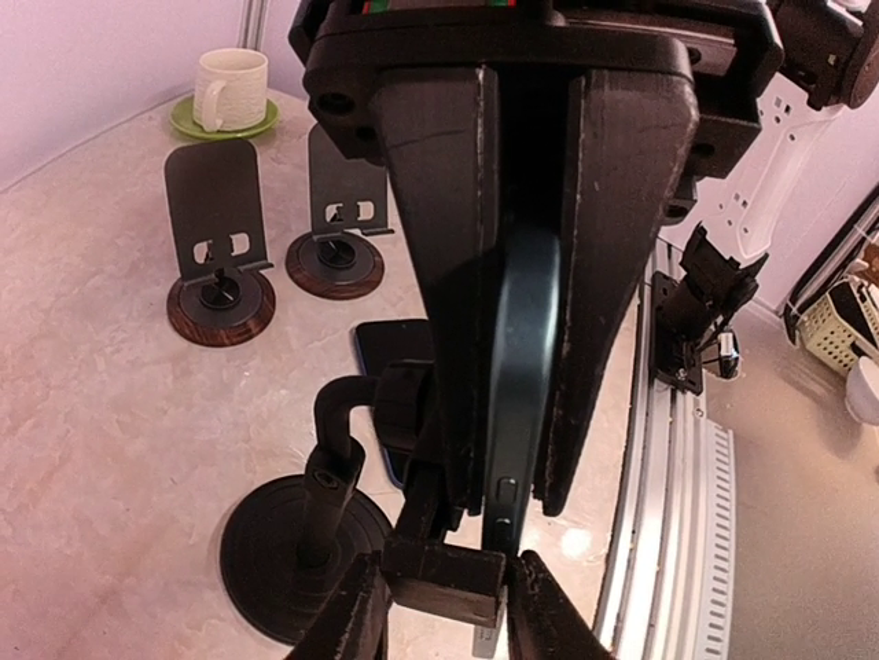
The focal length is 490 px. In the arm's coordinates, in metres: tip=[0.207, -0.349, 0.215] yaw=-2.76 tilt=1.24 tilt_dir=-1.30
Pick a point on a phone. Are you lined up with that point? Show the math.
Phone: pixel (382, 343)
Spot straight below the gripper: (446, 571)
Error right in the picture: about 0.009 m (measured parallel to the ground, though from here the point appears left of the landing spot)
Error up in the picture: about 0.239 m
Picture right, in the arm's axes = (cos(yaw), sin(yaw)) = (cos(-2.76), sin(-2.76)) = (-0.928, -0.372)
Picture up, in the arm's axes = (-sin(yaw), cos(yaw)) = (0.372, -0.928)
Move = error right * picture right + error up * picture up = 0.009 * (-0.928, -0.372) + 0.239 * (0.372, -0.928) = (0.081, -0.225) m
New position = tip + move = (0.207, -0.349) + (0.081, -0.225) = (0.288, -0.574) m
Length of the move = sqrt(0.081^2 + (-0.225)^2) = 0.239 m
Lined up (within 0.02 m)? 0.239 >= 0.02, so no
